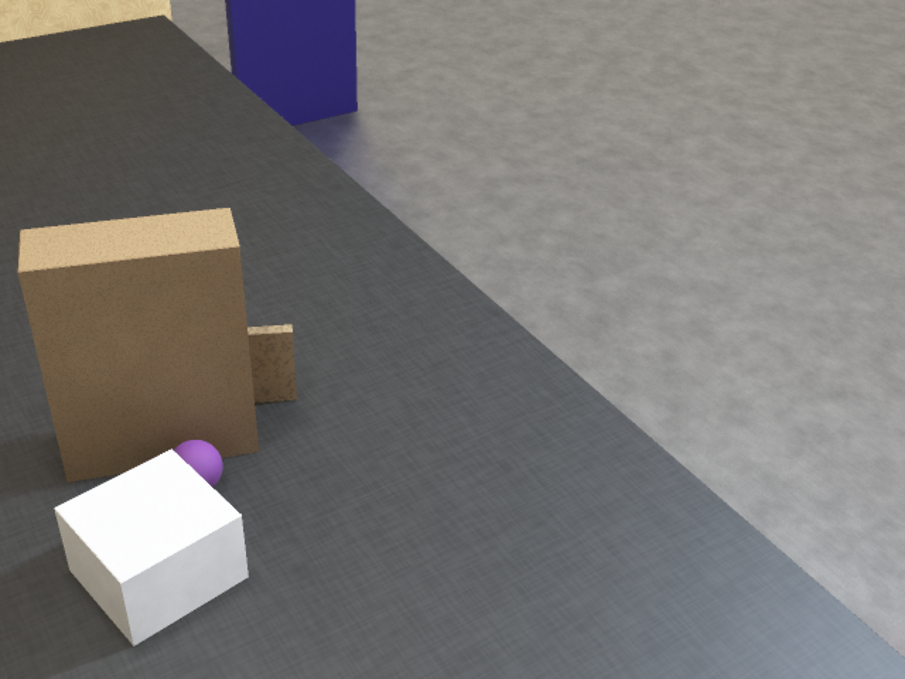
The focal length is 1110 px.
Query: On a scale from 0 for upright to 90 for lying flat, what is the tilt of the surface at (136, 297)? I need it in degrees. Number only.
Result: 0
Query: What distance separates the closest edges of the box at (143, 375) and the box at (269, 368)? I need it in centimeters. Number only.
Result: 0.7
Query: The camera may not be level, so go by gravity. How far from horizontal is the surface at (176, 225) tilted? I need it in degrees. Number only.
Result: 0
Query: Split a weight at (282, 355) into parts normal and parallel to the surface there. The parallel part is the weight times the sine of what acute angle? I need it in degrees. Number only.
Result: 90
